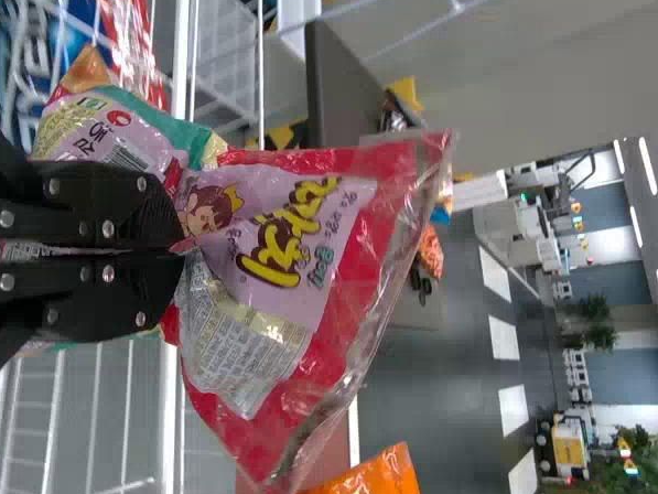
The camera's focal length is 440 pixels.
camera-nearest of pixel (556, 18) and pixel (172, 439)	pixel (172, 439)
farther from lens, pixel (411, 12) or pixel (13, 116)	pixel (411, 12)
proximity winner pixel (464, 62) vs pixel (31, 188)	pixel (31, 188)
